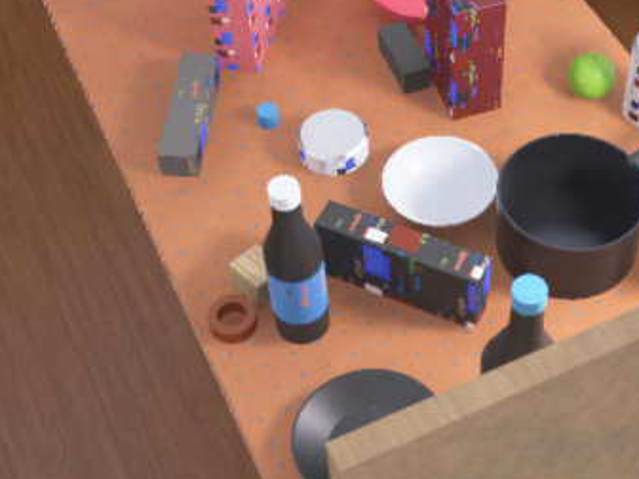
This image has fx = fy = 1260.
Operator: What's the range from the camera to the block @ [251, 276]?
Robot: 4.6 feet.
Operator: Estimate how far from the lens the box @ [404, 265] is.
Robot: 4.4 feet.
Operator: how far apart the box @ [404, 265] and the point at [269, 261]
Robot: 0.5 feet.
